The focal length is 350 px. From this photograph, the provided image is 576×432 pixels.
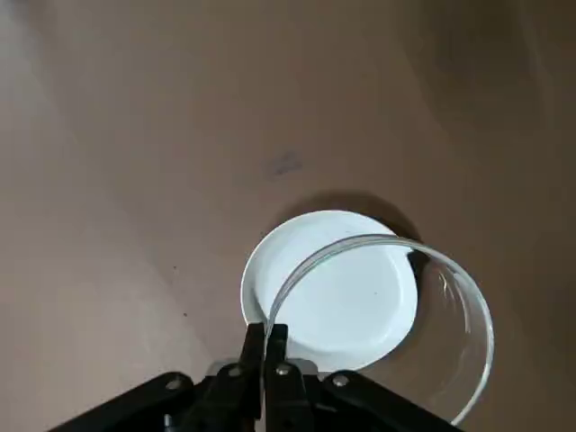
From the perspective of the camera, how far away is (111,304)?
1.282ft

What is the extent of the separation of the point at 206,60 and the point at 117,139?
0.393 feet

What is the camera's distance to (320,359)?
38.7 centimetres

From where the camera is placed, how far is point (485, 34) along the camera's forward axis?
0.32m

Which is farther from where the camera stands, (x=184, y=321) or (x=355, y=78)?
(x=184, y=321)

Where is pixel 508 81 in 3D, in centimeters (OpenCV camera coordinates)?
(20.5, -12.7, 32.2)

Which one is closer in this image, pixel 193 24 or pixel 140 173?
pixel 193 24

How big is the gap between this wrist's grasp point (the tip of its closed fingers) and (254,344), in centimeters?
2.8

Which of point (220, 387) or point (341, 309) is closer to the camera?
point (220, 387)

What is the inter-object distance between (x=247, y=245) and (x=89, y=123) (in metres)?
0.20

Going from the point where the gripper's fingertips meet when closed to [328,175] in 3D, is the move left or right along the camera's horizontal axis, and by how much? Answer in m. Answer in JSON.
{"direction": "right", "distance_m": 0.048}

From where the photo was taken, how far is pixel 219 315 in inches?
15.27

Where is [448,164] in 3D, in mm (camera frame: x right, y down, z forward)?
(157, -53, 342)

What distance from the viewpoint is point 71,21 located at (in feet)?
1.08

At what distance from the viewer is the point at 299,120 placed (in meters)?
0.34

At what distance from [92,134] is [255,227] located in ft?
0.62

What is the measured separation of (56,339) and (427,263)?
43.0 cm

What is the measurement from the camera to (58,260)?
38.2 centimetres

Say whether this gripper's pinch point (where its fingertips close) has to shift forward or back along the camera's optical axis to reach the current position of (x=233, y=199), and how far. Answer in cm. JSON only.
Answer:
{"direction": "forward", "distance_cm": 20.3}

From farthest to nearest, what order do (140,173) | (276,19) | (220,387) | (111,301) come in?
(111,301) → (140,173) → (276,19) → (220,387)

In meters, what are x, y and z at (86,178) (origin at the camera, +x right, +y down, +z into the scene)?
(-0.211, -0.041, 0.361)

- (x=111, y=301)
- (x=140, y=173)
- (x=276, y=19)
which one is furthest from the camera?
(x=111, y=301)

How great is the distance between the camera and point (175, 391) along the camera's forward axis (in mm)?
99

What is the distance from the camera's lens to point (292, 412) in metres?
0.08

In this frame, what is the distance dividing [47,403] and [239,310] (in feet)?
0.90

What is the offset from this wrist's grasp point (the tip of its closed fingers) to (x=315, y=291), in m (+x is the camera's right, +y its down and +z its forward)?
(0.037, 0.024, 0.217)

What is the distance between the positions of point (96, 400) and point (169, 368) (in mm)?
105
